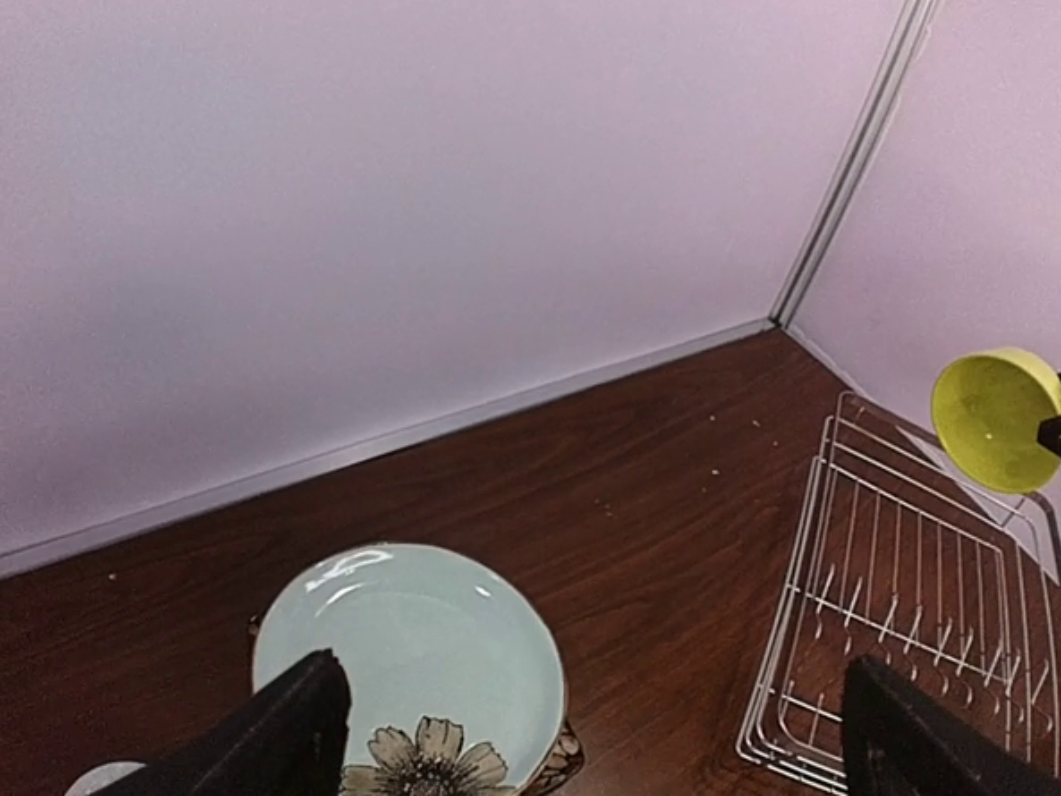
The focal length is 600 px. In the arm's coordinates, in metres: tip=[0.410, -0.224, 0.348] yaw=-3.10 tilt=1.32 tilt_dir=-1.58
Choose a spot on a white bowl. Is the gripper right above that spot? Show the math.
White bowl: at (448, 653)
Going straight down, the gripper lands: below the picture
Error right in the picture: about -0.037 m
Error up in the picture: about 0.129 m
Picture right, in the arm's axes = (cos(yaw), sin(yaw)) = (cos(-3.10), sin(-3.10)) = (-0.999, -0.042)
Picture up, in the arm's axes = (-sin(yaw), cos(yaw)) = (0.042, -0.999)
Move = error right * picture right + error up * picture up = -0.037 * (-0.999, -0.042) + 0.129 * (0.042, -0.999) = (0.042, -0.127) m
Goal = tip + move = (0.410, -0.224) + (0.042, -0.127) = (0.452, -0.351) m
Length of the move = sqrt(0.042^2 + (-0.127)^2) = 0.134 m
Lined up (within 0.02 m)? 0.134 >= 0.02, so no
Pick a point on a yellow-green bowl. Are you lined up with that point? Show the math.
Yellow-green bowl: at (992, 398)
Going straight down, the gripper lands: below the picture
Error right in the picture: about 0.316 m
Error up in the picture: about 0.251 m
Picture right, in the arm's axes = (cos(yaw), sin(yaw)) = (cos(-3.10), sin(-3.10)) = (-0.999, -0.042)
Picture up, in the arm's axes = (-sin(yaw), cos(yaw)) = (0.042, -0.999)
Move = error right * picture right + error up * picture up = 0.316 * (-0.999, -0.042) + 0.251 * (0.042, -0.999) = (-0.305, -0.264) m
Goal = tip + move = (0.410, -0.224) + (-0.305, -0.264) = (0.105, -0.488) m
Length of the move = sqrt((-0.305)^2 + (-0.264)^2) = 0.403 m
Lined up (within 0.02 m)? 0.403 >= 0.02, so no
